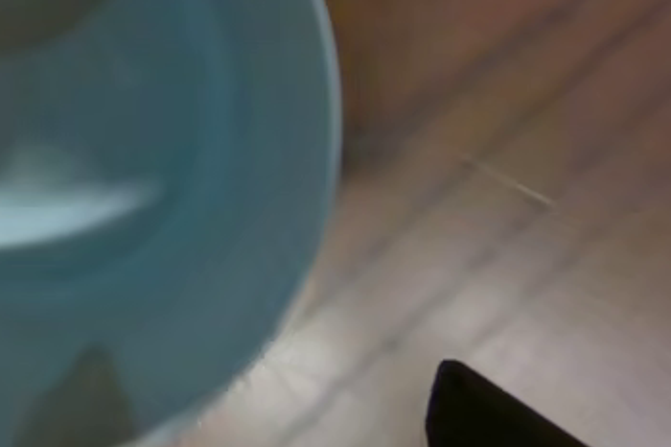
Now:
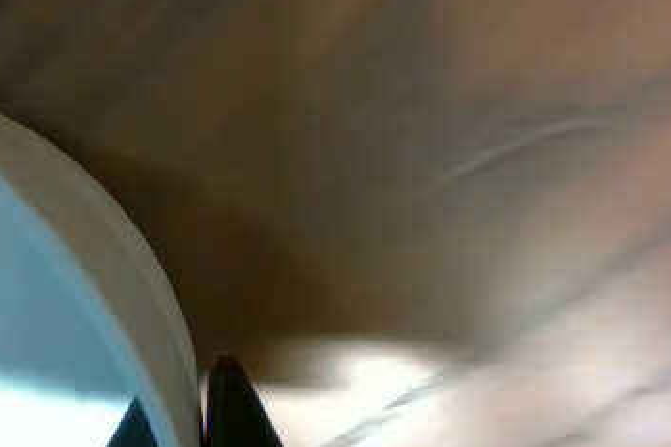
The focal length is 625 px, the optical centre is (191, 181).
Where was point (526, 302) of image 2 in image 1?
[340, 264]
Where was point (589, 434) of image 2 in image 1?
[391, 346]
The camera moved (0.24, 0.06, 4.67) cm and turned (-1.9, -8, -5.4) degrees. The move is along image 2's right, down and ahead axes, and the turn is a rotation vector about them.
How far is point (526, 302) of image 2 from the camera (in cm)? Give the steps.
Match in image 1: (340, 264)
Lens distortion: small
With the camera's turn undone = (340, 264) rotated by (1.9, 8, 5.4) degrees = (427, 265)
Disparity in x = 427 - 526 = -99 px
Pixels from centre = 427 - 191 = 236 px
Depth = (focal length * move right - pixels from centre * move ahead) / disparity = (625 * 0.24 - 236 * 4.67) / (-99) = (150 - 1102.12) / (-99) = -952.12 / (-99) = 9.6 cm
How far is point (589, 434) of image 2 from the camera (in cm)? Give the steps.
Match in image 1: (391, 346)
Lens distortion: small
With the camera's turn undone = (391, 346) rotated by (1.9, 8, 5.4) degrees = (473, 356)
Disparity in x = 473 - 589 = -116 px
Pixels from centre = 473 - 191 = 282 px
Depth = (focal length * move right - pixels from centre * move ahead) / disparity = (625 * 0.24 - 282 * 4.67) / (-116) = (150 - 1316.94) / (-116) = -1166.94 / (-116) = 10.1 cm
